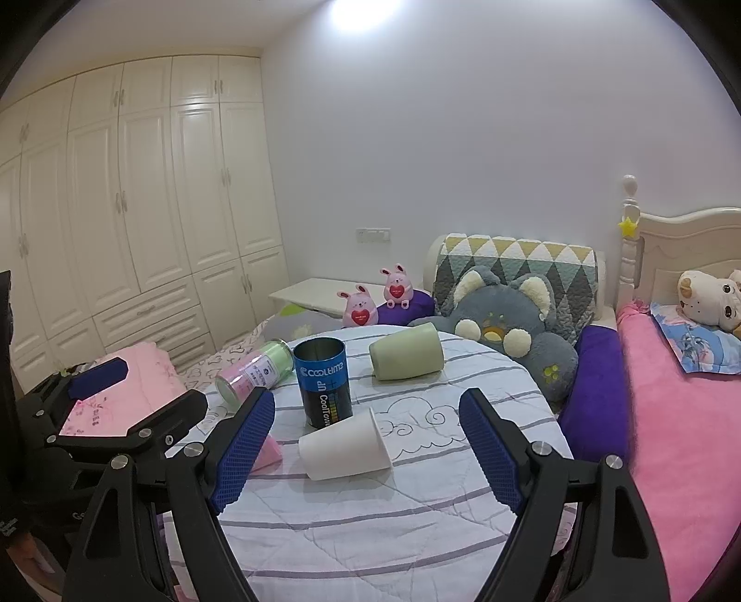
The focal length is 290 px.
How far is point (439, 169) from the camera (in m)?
1.167
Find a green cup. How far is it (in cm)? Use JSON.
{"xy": [410, 352], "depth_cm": 41.6}
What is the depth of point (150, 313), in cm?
150.1
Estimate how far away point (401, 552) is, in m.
0.186
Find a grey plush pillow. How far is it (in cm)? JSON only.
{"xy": [292, 322], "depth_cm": 141.0}
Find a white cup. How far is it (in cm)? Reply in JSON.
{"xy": [351, 446], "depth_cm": 25.1}
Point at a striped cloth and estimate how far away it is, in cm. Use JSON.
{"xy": [423, 529], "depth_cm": 20.5}
